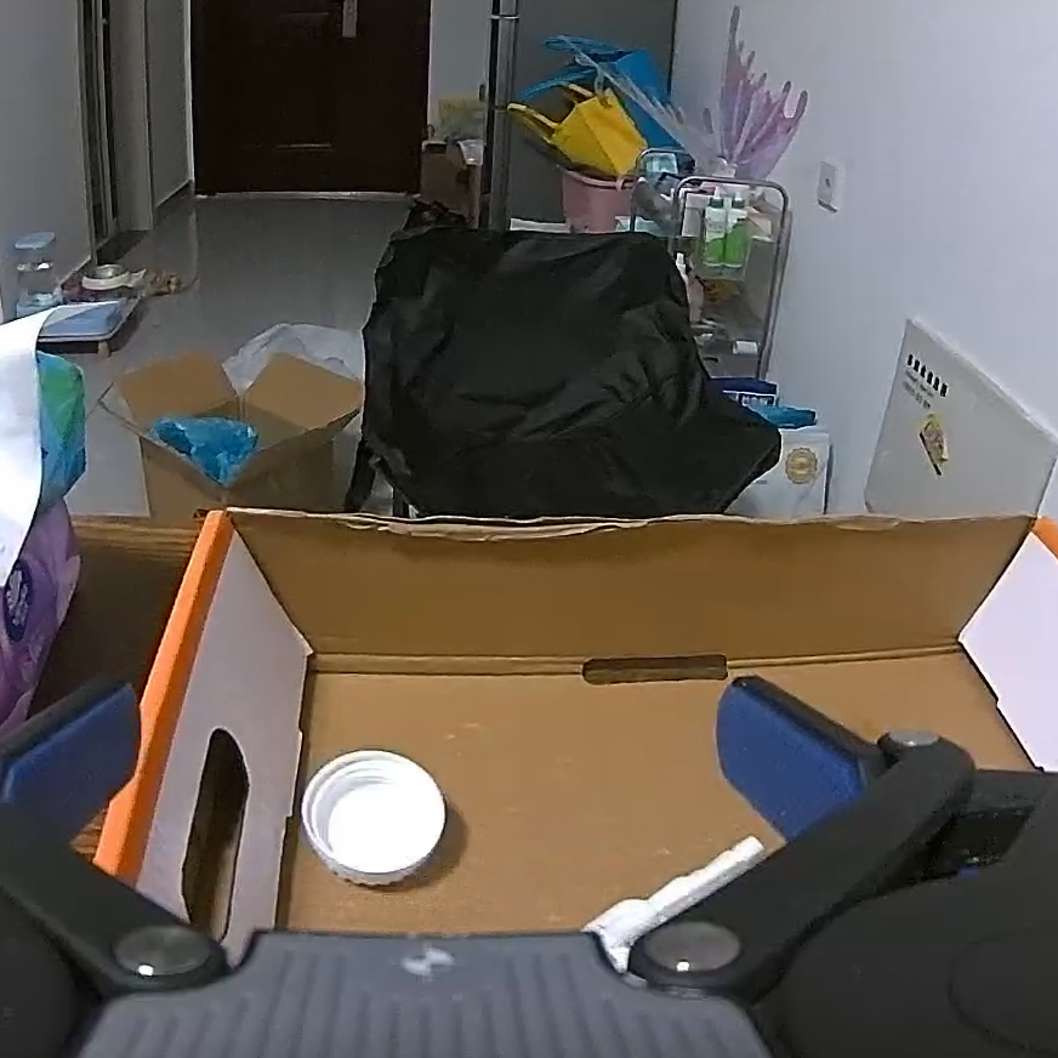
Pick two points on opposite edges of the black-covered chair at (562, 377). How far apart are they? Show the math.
Physical size ≈ 50.9 cm
Opposite edges: (364, 362), (724, 391)
Apparent size = √((724 - 364)² + (391 - 362)²) = 361 px
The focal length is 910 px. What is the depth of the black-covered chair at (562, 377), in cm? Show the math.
Distance from the camera = focal length × physical size / apparent size = 910 × 50.9 / 361 = 128.3 cm
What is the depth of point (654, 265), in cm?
133.5
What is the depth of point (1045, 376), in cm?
93.8
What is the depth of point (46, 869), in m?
0.069
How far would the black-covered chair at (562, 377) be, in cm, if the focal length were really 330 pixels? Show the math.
Distance from the camera = focal length × physical size / apparent size = 330 × 50.9 / 361 = 46.5 cm
